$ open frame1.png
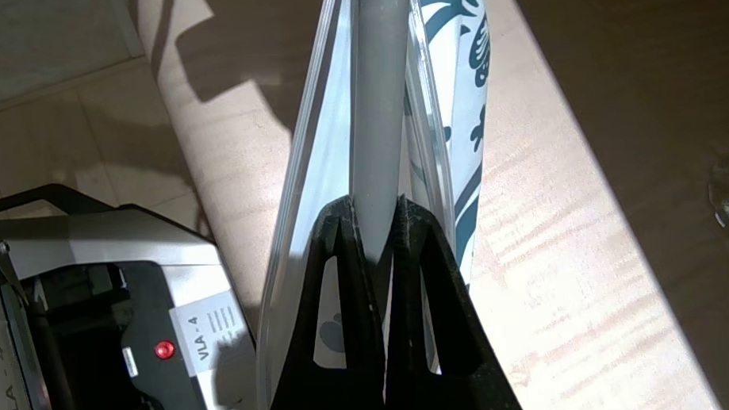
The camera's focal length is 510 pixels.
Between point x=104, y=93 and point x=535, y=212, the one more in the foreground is point x=535, y=212.
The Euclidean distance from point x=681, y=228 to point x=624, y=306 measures fifty-nine millimetres.
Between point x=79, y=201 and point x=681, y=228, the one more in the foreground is point x=681, y=228.
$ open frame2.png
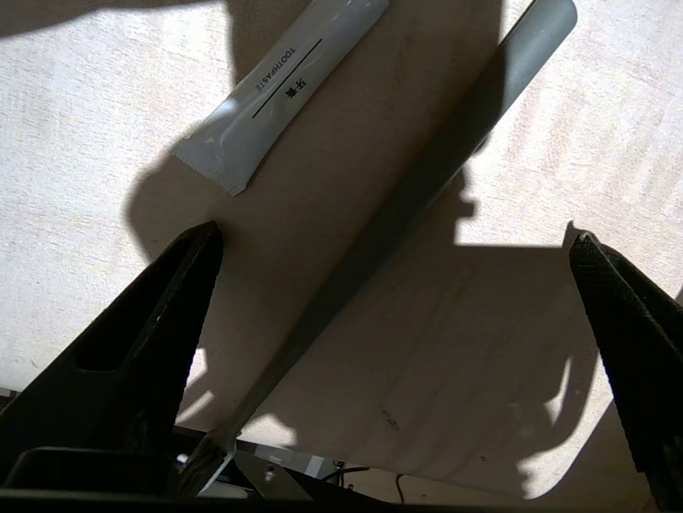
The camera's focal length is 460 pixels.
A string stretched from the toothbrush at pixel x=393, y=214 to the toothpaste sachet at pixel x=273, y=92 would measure forty millimetres.
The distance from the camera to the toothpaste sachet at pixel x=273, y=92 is one hundred four millimetres.
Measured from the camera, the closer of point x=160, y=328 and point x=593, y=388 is point x=160, y=328.
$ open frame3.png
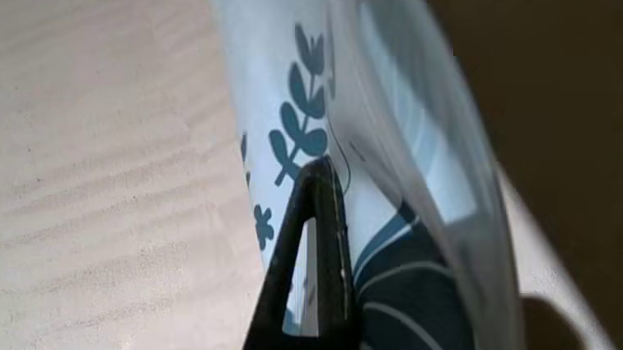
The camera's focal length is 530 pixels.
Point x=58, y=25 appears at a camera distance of two hundred nine millimetres.
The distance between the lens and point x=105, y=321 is one hundred sixty millimetres.
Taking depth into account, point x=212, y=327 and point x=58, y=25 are one hundred thirty-seven millimetres apart.
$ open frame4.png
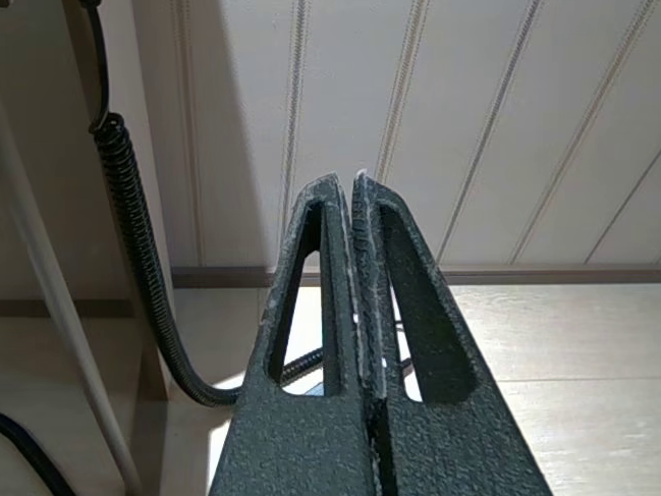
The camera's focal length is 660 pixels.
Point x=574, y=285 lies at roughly one thousand one hundred fifty-six millimetres from the camera.
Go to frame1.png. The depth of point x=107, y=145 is one thousand six millimetres.
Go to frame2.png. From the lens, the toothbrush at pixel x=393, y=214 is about one hundred sixteen millimetres away.
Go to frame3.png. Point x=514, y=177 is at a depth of one hundred fifty-four millimetres.
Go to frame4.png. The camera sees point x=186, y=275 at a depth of one thousand fifty-four millimetres.
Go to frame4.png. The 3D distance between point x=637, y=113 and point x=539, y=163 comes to one hundred thirty-eight millimetres.
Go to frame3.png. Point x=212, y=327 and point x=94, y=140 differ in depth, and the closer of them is point x=212, y=327.
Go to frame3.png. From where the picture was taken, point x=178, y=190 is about one hundred seventy-two millimetres away.
